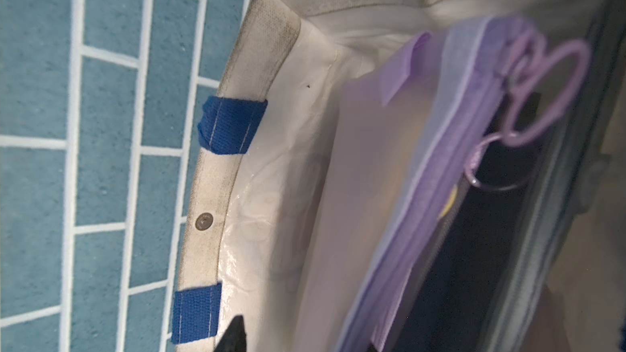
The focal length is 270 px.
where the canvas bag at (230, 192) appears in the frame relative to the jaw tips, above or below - above
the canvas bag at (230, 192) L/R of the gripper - left
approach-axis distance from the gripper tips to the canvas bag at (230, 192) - 11.0 cm
